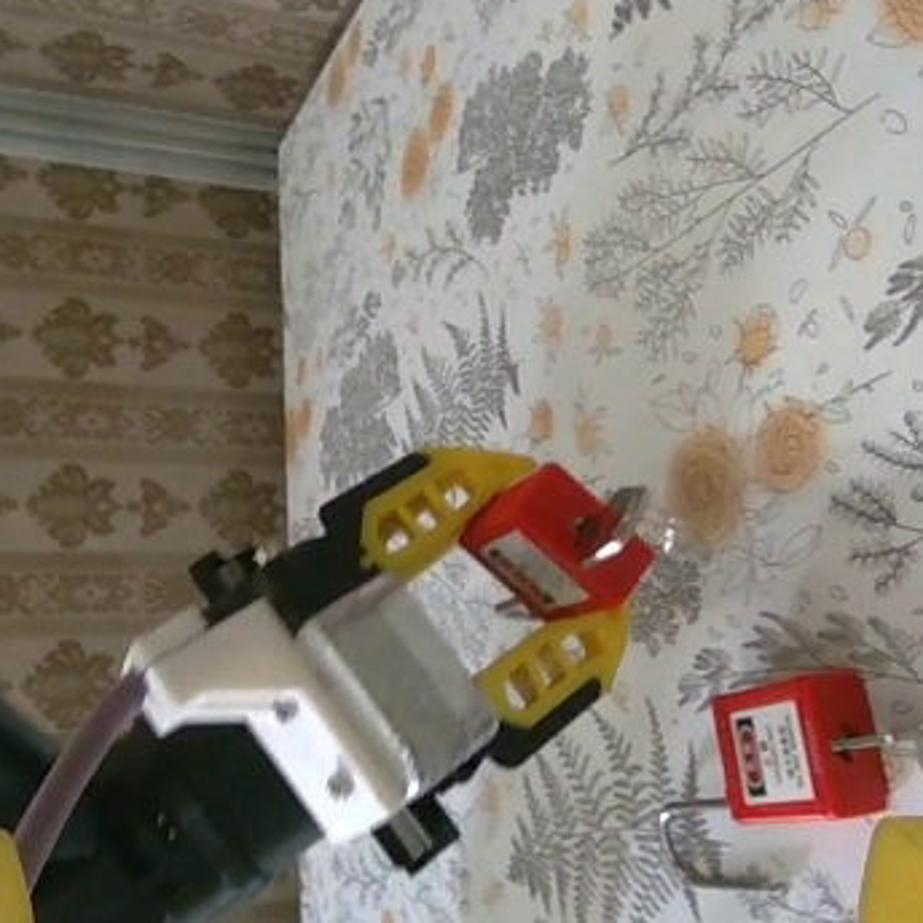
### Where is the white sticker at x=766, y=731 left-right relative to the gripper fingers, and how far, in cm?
right by 9.6

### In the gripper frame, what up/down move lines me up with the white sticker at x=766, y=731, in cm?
down by 12.3

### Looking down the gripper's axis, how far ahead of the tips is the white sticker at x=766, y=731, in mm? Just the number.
171

